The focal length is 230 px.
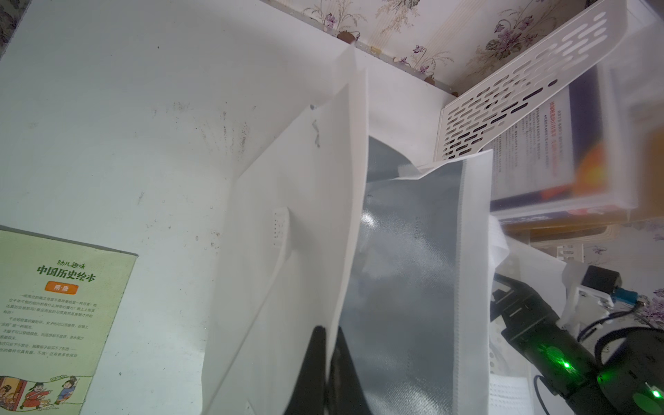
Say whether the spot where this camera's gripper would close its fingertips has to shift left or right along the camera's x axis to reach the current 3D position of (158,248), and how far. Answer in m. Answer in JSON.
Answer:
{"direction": "left", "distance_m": 0.228}

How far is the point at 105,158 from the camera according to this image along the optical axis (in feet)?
1.01

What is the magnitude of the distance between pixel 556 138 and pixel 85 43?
64.6cm

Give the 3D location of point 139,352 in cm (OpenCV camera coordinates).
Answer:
(-23.5, 17.3, 29.0)

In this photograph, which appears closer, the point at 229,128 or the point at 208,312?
the point at 208,312

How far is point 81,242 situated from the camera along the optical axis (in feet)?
0.94

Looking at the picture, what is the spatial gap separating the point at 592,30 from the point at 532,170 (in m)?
0.17

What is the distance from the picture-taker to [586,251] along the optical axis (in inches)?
25.38

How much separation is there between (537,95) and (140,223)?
57.8 centimetres

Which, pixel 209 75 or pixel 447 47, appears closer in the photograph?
pixel 209 75

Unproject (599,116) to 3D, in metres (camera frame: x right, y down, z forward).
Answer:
(0.312, -0.094, 0.266)

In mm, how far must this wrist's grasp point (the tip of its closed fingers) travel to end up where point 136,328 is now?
325

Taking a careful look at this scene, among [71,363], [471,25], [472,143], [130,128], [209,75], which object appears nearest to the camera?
[71,363]

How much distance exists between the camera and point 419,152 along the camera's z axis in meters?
0.49

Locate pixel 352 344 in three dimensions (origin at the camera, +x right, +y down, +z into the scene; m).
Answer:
(0.025, 0.130, 0.231)

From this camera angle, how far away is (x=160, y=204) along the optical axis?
0.32 meters

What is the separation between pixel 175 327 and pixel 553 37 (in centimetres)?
64.8

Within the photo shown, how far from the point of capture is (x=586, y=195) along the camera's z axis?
0.26m

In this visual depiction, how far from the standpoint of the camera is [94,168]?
0.30 meters

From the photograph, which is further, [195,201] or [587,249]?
[587,249]

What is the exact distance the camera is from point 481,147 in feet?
1.31

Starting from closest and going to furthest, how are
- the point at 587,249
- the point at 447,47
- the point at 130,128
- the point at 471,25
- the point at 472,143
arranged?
1. the point at 130,128
2. the point at 472,143
3. the point at 471,25
4. the point at 447,47
5. the point at 587,249

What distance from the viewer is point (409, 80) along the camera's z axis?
511 millimetres

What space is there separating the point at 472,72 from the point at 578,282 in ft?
1.47

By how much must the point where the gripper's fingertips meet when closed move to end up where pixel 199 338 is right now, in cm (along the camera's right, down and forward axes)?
(-17.3, 11.8, 21.7)

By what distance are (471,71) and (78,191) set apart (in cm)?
74.2

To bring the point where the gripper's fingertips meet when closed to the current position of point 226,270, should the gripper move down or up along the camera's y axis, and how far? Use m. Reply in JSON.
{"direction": "down", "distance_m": 0.035}
